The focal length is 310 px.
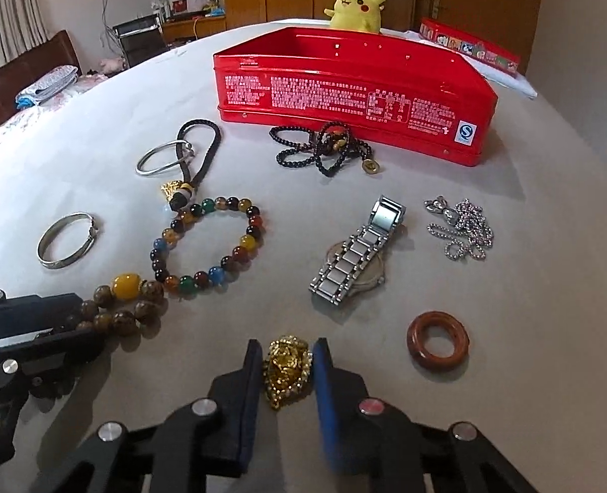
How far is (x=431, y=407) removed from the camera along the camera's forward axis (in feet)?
0.350

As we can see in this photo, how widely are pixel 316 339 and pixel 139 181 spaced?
6.97 inches

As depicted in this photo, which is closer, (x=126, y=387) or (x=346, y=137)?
(x=126, y=387)

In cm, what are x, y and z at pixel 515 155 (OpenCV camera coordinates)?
(23.0, -10.4, 26.8)

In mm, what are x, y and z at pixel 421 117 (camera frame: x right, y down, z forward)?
(95, -105, 222)

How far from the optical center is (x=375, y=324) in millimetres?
134

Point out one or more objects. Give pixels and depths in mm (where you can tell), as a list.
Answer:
- brown ring (437, 340)
- gold pendant (286, 371): 114 mm
- watch (357, 257): 151 mm

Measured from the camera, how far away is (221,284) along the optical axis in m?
0.146

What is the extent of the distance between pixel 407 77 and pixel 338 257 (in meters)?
0.158

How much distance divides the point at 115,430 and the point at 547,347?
0.195 meters

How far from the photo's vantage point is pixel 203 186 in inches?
7.92

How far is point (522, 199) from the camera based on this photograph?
0.211m

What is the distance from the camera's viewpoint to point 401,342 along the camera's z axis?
0.420ft

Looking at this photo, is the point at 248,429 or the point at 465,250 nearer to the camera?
the point at 248,429

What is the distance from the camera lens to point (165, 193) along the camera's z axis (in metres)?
0.196

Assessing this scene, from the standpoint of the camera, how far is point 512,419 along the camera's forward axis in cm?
9.9

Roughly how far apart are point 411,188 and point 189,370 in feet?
0.586

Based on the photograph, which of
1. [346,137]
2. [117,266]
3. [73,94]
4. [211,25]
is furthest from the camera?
[211,25]
